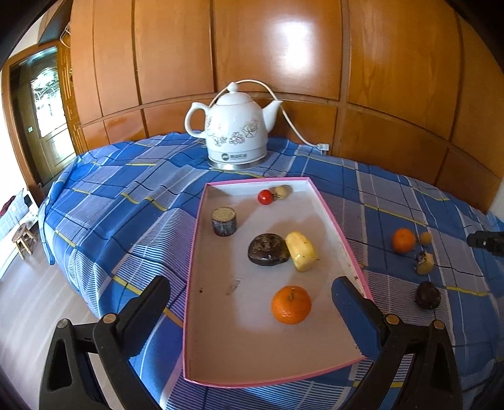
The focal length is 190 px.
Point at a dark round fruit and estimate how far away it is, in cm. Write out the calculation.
Position in the image: (268, 249)
Endpoints: (248, 255), (285, 244)
Size in the image = √((285 − 248)² + (255 − 244)²) = 39 px
Actual size ≈ 4.7 cm
Depth = focal length × actual size ÷ size in the image = 190 × 4.7 ÷ 39 = 22.9 cm
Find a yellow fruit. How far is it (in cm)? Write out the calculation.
Position in the image: (303, 254)
Endpoints: (292, 231), (310, 267)
Size in the image = √((310 − 292)² + (267 − 231)²) = 40 px
Actual size ≈ 4.8 cm
Depth = focal length × actual size ÷ size in the image = 190 × 4.8 ÷ 40 = 22.8 cm
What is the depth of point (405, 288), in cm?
19.2
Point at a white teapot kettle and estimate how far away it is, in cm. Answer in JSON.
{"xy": [237, 125], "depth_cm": 36.8}
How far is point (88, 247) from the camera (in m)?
0.248
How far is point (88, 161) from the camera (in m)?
0.560
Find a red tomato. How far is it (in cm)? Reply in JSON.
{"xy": [265, 197], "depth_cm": 30.9}
